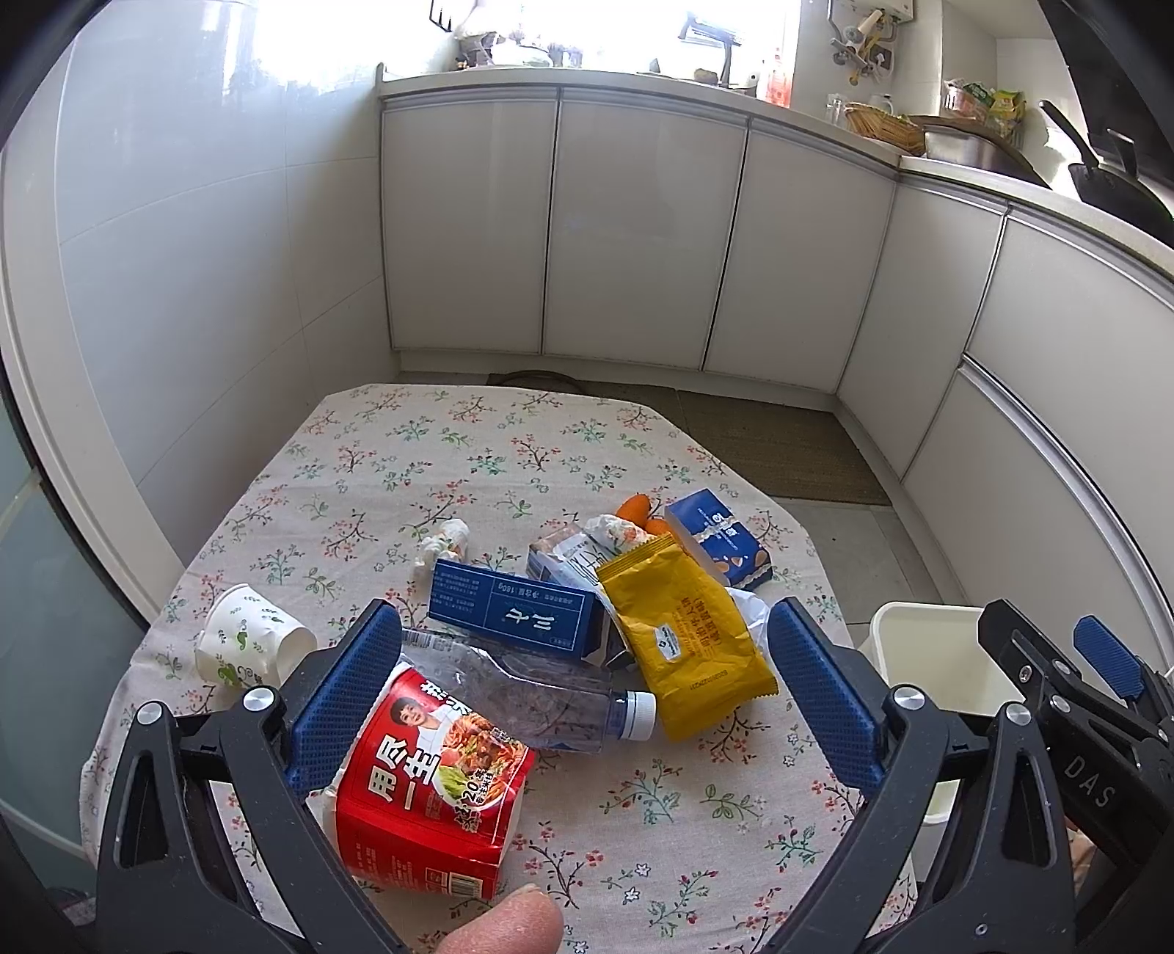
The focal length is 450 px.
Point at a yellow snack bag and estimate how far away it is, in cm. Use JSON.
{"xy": [690, 643], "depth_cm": 26.8}
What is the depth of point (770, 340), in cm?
102.2
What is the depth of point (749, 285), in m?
0.937
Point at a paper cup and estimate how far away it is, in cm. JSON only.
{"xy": [250, 643], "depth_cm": 22.6}
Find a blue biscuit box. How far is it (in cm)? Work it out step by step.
Pixel: (519, 610)
Edge pixels: (510, 643), (524, 577)
Apparent size = √((524 - 510)² + (643 - 577)²) = 67 px
Physical size ≈ 4.1 cm
Distance from the camera = focal length · physical size / apparent size = 450 · 4.1 / 67 = 27.5 cm
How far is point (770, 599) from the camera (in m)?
0.359
